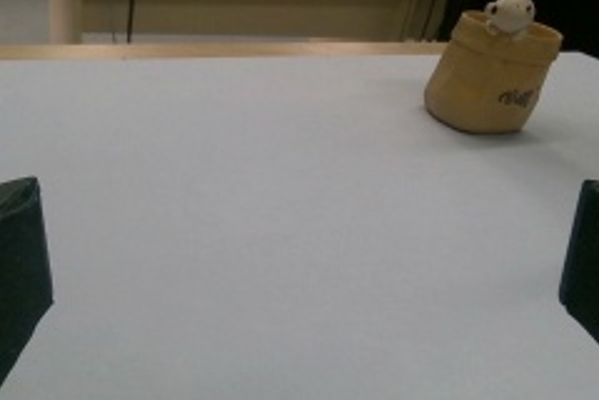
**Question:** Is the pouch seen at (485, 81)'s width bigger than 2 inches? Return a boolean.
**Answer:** true

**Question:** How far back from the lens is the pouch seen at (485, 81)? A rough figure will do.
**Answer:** 16 inches

